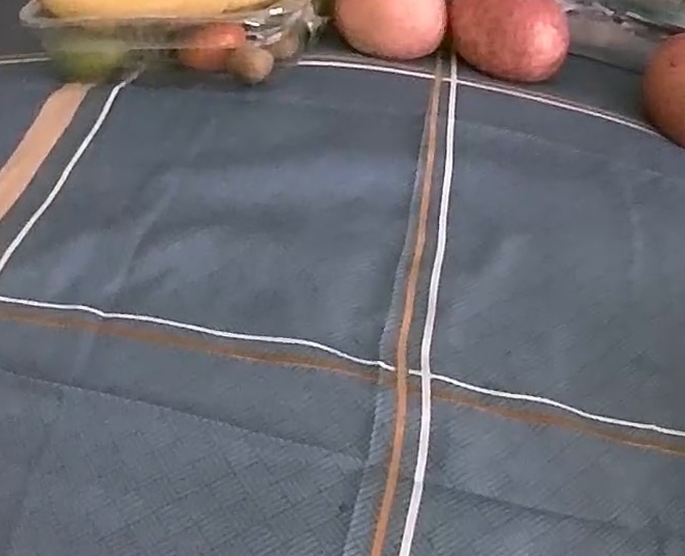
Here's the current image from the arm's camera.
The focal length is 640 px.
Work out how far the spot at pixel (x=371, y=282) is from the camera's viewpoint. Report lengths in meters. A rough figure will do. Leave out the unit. 0.27
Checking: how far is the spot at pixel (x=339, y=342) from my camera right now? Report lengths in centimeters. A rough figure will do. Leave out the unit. 25
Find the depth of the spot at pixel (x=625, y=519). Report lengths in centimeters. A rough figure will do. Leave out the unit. 21
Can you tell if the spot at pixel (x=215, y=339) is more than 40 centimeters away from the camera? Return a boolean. false
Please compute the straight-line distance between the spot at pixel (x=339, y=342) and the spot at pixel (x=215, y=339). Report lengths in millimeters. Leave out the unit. 49
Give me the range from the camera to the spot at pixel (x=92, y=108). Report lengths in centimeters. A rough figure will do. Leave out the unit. 35
